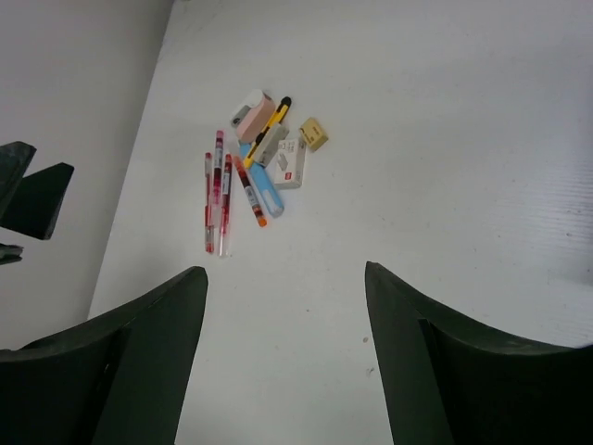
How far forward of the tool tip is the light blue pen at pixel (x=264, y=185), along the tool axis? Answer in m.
About 0.241 metres.

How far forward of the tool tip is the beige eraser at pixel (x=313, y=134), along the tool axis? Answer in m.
About 0.261 metres.

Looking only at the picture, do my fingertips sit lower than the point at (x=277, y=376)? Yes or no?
No.

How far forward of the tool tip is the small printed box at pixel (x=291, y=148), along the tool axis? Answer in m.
About 0.259 metres.

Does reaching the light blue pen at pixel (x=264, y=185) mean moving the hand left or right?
Looks like left.

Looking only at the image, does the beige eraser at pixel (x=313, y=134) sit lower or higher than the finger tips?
In the image, the beige eraser at pixel (x=313, y=134) appears higher than the finger tips.

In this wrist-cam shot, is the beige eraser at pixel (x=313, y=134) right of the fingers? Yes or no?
yes

